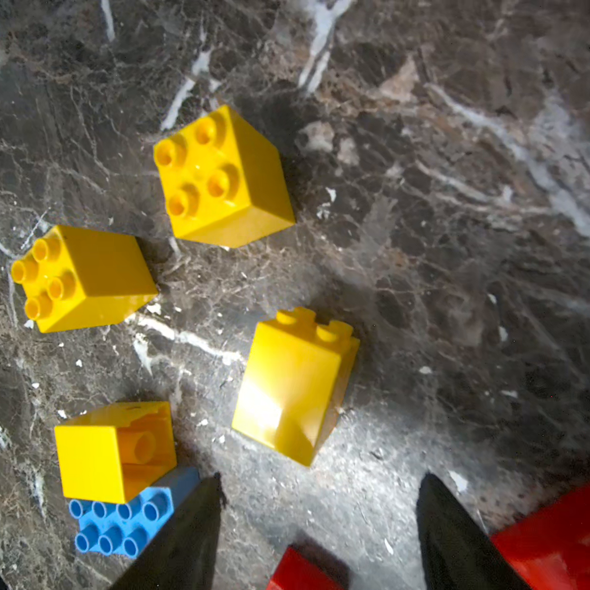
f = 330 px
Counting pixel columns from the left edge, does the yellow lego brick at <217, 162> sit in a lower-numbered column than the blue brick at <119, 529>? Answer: no
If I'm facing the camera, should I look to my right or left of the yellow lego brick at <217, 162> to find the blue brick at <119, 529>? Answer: right
